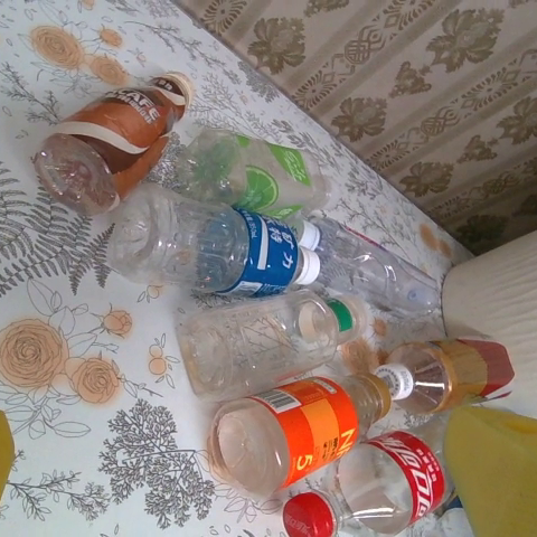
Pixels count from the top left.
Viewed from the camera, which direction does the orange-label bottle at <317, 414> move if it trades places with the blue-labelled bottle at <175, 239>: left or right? Left
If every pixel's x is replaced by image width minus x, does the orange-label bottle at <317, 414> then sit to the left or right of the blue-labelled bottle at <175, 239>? Left
